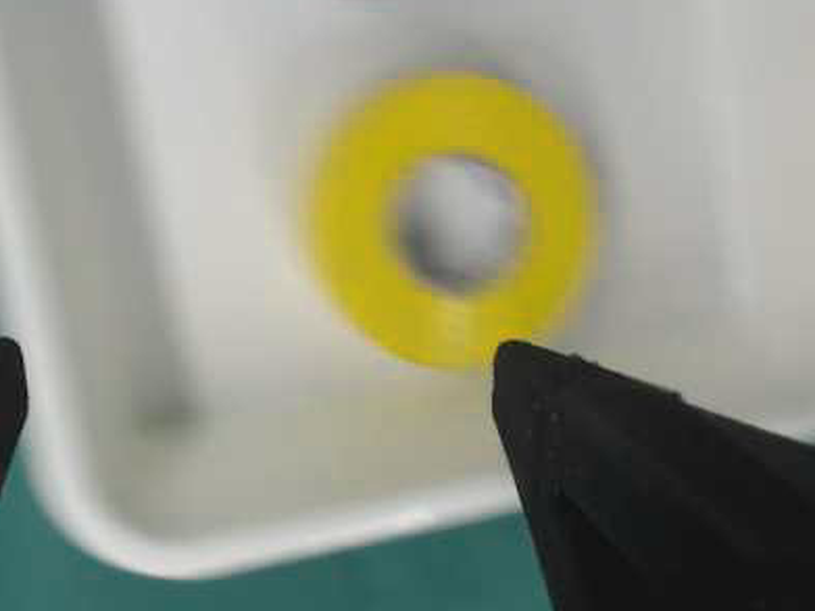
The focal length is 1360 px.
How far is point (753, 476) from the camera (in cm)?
10.4
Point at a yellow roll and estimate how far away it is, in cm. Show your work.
Pixel: (455, 220)
Edges: (453, 74), (453, 365)
Size in the image = 365 - 74 = 291 px
Physical size ≈ 7.3 cm
Depth = focal length × physical size / size in the image = 1360 × 7.3 / 291 = 34.1 cm
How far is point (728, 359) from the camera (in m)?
0.371
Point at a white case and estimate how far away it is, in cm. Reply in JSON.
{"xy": [113, 230], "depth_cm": 33.9}
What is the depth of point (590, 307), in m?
0.370
